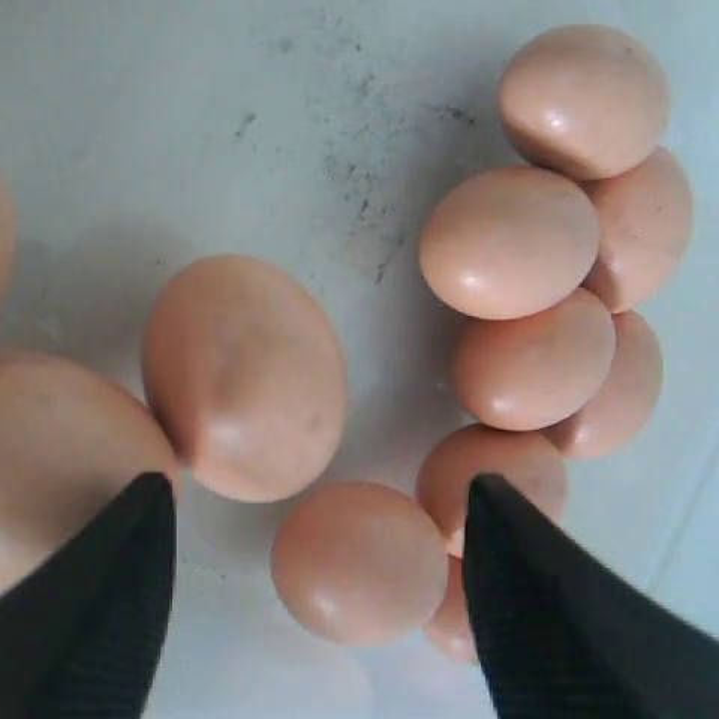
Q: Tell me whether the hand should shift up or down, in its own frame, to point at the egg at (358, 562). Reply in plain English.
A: Shift down.
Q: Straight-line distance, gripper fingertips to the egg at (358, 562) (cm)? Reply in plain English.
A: About 7.4 centimeters.
